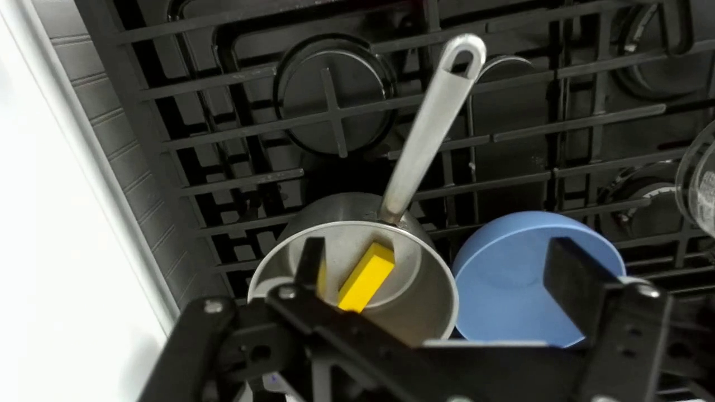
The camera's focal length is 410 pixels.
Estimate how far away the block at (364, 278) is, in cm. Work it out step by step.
Actual size ≈ 3.4 cm
Edge pixels: (353, 270), (379, 288)
Apparent size = √((379 - 353)² + (288 - 270)²) = 32 px
Distance from the camera = focal length × actual size / apparent size = 410 × 3.4 / 32 = 43.6 cm
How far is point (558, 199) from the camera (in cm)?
43.9
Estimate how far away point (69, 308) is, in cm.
42.0
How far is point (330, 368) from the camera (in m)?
0.096
